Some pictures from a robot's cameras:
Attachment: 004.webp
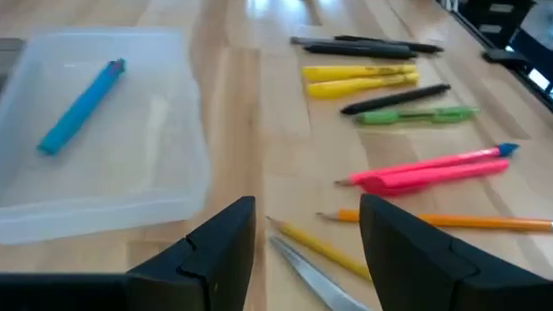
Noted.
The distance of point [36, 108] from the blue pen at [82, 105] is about four centimetres.
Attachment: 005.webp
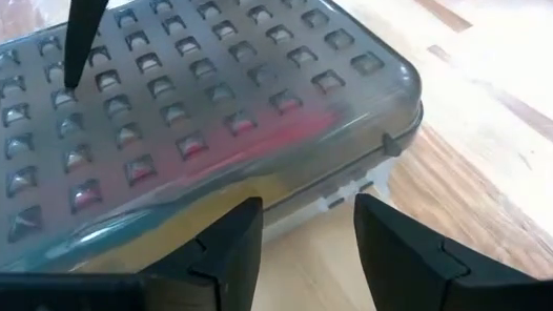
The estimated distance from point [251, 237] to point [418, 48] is twenty centimetres.
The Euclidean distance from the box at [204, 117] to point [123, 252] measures five centimetres.
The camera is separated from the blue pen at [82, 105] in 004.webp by twenty-seven centimetres.
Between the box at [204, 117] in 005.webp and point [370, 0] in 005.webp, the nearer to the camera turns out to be the box at [204, 117] in 005.webp.
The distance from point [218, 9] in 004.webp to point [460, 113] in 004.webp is thirty-four centimetres.
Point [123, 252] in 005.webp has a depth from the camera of eleven centimetres.
